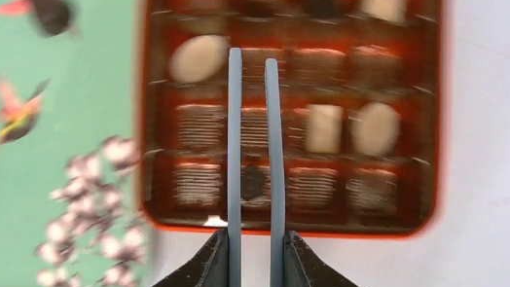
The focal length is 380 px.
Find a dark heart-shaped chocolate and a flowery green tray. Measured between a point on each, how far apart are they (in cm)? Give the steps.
Dark heart-shaped chocolate: pixel (53, 12), depth ~ 26.9 cm
Flowery green tray: pixel (44, 225), depth ~ 28.7 cm
Difference in the image plane ~ 15.4 cm
Depth difference = 28.7 - 26.9 = 1.8 cm
Distance = sqrt(difference in the image plane**2 + depth difference**2) = sqrt(15.4**2 + 1.8**2) = 15.5 cm
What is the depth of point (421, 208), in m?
0.230
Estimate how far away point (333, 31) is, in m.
0.247
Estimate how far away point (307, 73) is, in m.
0.261
